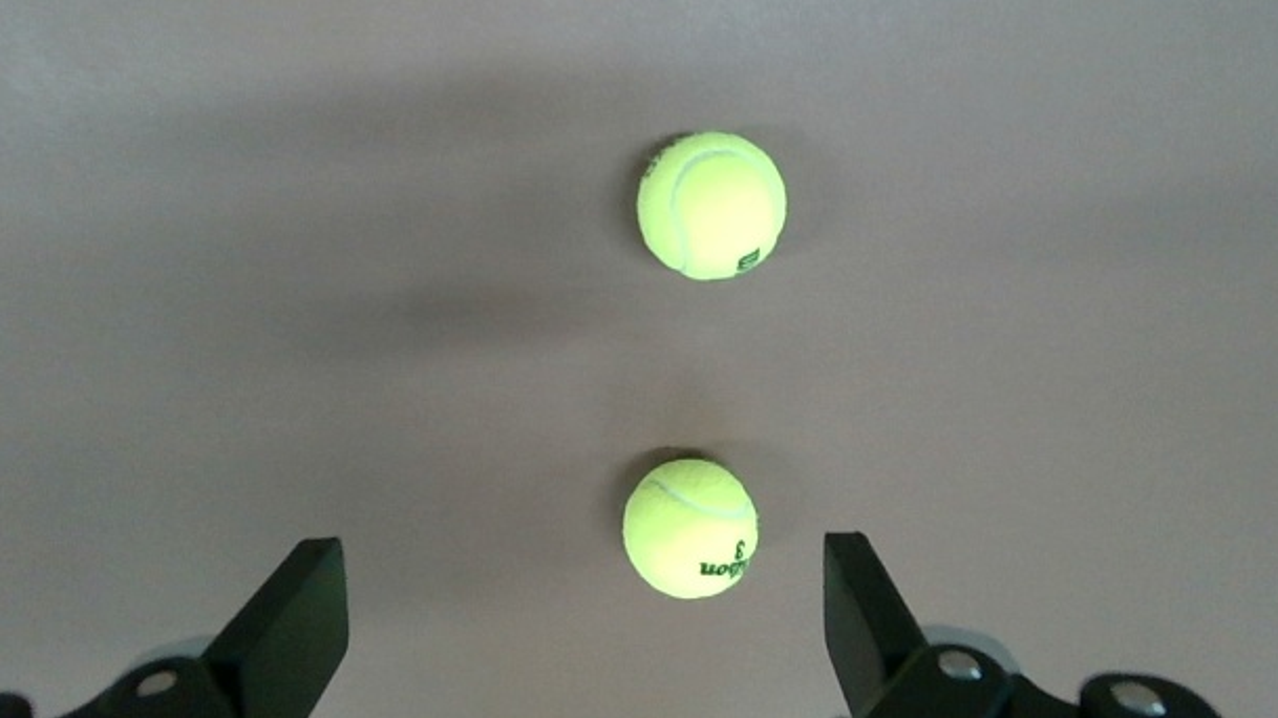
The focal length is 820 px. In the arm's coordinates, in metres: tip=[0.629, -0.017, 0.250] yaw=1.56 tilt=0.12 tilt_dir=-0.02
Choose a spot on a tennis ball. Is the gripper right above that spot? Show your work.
Tennis ball: pixel (710, 192)
Where the gripper would land: (611, 252)
Gap right in the image ≈ 0.045 m
Gap up in the image ≈ 0.039 m
Image right, in the arm's axes = (cos(yaw), sin(yaw)) = (cos(1.56), sin(1.56)) = (0.011, 1.000)
Image up, in the arm's axes = (-sin(yaw), cos(yaw)) = (-1.000, 0.011)
Move = gap right × image right + gap up × image up = 0.045 × (0.011, 1.000) + 0.039 × (-1.000, 0.011) = (-0.039, 0.045) m
Target = tip + move = (0.629, -0.017) + (-0.039, 0.045) = (0.590, 0.028) m
Length of the move = √((-0.039)² + 0.045²) = 0.060 m
Lined up (within 0.02 m)? 0.060 ≥ 0.02, so no
